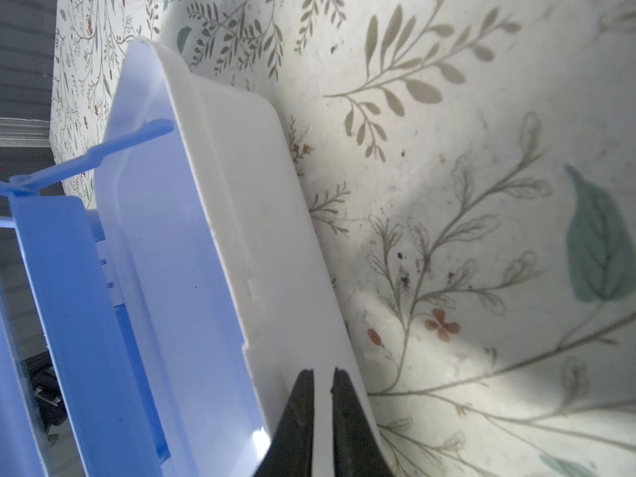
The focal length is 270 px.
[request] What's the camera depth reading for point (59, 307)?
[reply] 142 millimetres
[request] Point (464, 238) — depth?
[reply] 89 millimetres
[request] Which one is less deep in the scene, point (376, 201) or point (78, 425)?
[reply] point (376, 201)
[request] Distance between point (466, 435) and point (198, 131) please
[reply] 144 millimetres
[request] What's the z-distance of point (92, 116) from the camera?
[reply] 371 millimetres
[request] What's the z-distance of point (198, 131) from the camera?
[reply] 90 millimetres
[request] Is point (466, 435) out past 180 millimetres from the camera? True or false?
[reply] false
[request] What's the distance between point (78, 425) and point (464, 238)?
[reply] 199 millimetres
